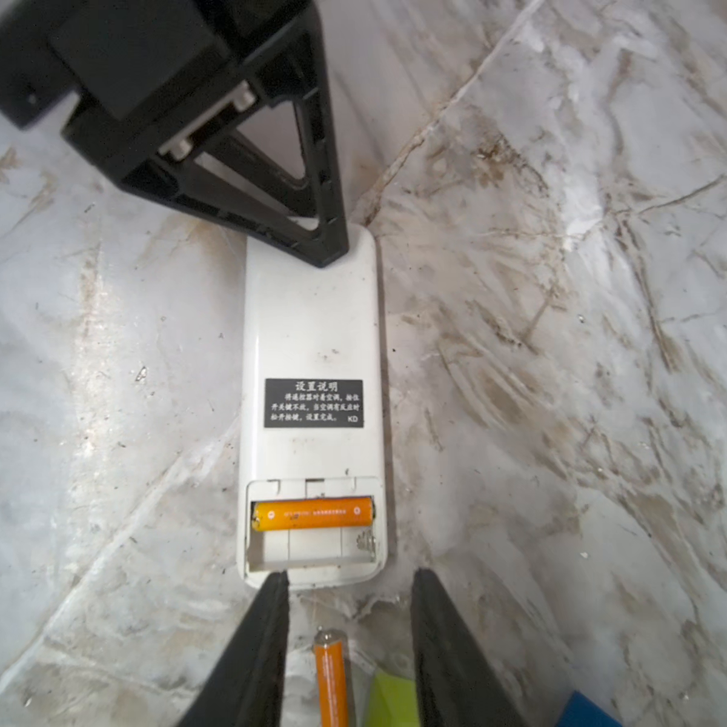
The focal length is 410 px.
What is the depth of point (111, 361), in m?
0.159
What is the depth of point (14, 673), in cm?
13.6
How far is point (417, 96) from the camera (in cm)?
21.0
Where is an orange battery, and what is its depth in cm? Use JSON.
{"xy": [330, 511], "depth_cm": 14.9}
